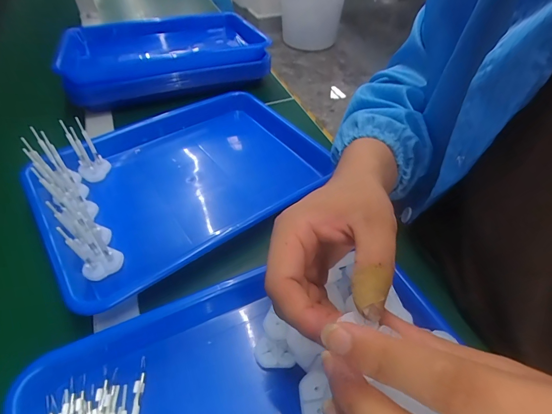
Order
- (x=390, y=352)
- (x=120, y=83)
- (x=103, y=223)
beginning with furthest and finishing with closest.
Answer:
(x=120, y=83), (x=103, y=223), (x=390, y=352)

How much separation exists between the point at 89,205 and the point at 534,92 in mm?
421

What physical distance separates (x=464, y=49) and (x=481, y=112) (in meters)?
0.060

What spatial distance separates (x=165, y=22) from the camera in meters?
0.629

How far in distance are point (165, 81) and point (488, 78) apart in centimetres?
44.4

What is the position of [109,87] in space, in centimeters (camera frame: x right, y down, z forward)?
(-25.1, -18.0, 48.4)

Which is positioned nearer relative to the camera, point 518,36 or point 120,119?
point 518,36

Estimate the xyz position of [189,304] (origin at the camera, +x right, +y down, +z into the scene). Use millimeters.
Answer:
(-76, 85, 282)

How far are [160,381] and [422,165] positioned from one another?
1.011ft

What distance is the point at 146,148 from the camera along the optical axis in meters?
0.454

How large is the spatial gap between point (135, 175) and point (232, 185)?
13.2 cm

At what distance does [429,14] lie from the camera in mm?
305

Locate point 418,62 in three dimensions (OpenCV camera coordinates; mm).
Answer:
(151, -153, 342)

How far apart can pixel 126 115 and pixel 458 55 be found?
490mm

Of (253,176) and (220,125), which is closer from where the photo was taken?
(253,176)

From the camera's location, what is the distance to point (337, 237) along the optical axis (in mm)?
212

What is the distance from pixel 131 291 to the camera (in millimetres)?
294

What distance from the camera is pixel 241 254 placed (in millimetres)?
367

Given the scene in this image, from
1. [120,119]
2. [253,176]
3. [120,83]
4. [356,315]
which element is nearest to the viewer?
[356,315]

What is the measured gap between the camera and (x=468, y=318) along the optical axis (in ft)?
0.977

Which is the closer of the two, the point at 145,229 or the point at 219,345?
the point at 219,345

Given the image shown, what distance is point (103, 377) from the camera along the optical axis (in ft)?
0.855

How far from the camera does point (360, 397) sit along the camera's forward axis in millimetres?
132
